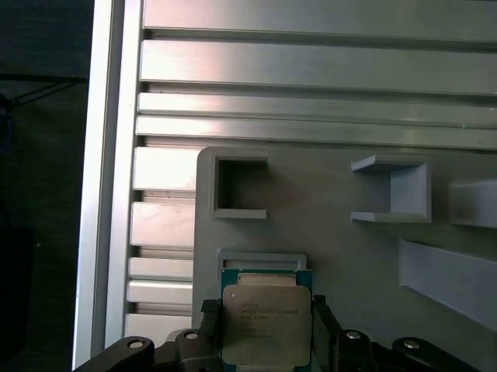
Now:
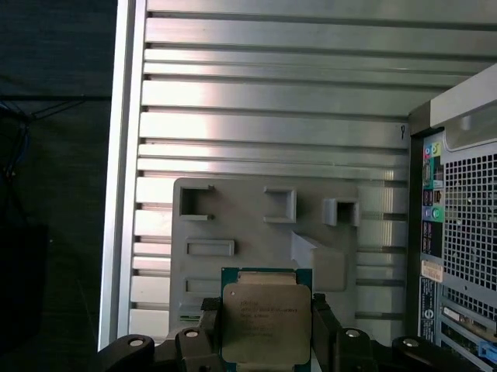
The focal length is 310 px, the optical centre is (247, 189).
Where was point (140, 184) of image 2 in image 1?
[140, 159]
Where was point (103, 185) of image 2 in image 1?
hidden
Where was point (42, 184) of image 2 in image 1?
[28, 179]
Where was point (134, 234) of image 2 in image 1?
[130, 242]
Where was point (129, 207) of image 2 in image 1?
[122, 195]
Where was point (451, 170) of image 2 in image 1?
out of view
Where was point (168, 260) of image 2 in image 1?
[189, 287]
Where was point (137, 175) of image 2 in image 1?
[136, 143]
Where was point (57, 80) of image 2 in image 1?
[45, 63]
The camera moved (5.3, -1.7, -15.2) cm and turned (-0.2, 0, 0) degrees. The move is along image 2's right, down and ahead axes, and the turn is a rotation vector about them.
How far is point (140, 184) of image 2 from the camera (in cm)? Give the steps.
Match in image 1: (140, 159)
Lens distortion: small
Corrected for the turn = (140, 159) rotated by (0.2, 0, 0) degrees = (140, 158)
Shift in y = 158 − 184 = -26 px
Pixels from centre = 158 − 189 = -31 px
Depth = (focal length × move down − pixels from centre × move ahead) ÷ shift = (310 × (-1.7) − (-31) × (-15.2)) ÷ (-26) = (-527 − 471.2) ÷ (-26) = -998.2 ÷ (-26) = 38.4 cm
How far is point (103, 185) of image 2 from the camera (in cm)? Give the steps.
Match in image 1: hidden, so can't triangulate
Estimated depth ≈ 124.3 cm
